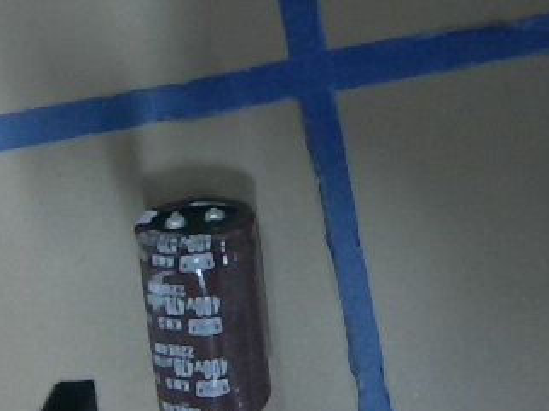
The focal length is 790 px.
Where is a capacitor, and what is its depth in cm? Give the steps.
Position in the image: (203, 311)
Endpoints: (147, 320), (265, 305)
Apparent span = sqrt((265 - 147)**2 + (320 - 305)**2) = 119 px
True span ~ 3.0 cm
Distance = focal length * true span / apparent span = 790 * 3.0 / 119 = 19.9 cm
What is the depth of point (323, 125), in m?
0.21
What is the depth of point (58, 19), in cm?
20.1
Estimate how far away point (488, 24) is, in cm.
20.0
